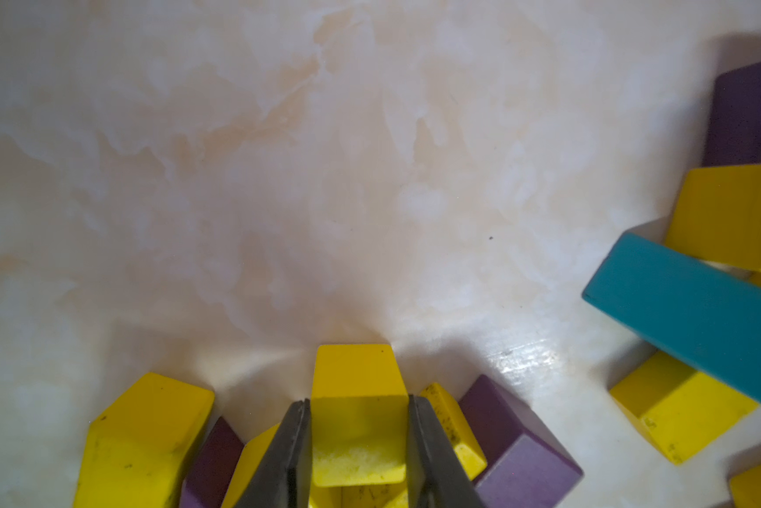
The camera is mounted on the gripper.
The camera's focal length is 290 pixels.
From the viewpoint of someone looking back toward the camera, is the yellow block @ (143, 434) left of the yellow cube @ (681, 408)?
Answer:
no
If you slide a card upward over the picture from the bottom, which of the yellow cube @ (681, 408) or the purple cube @ (202, 492) disappears later?
Answer:
the yellow cube
If you ran np.flipud on the photo, which side would the yellow cube @ (681, 408) appear on, left or right?
Answer:
right
Should the camera pan right to bring the purple cube @ (202, 492) to the centre of the shot?
Answer:
no
Suppose the photo fades out column by column, beginning on the left. Is the purple cube @ (202, 492) gone before the middle of the picture?
Answer:
yes
A puck slides from the yellow block @ (143, 434) horizontally toward the left border of the image. Will it go over the image's central vertical line?
Answer:
no
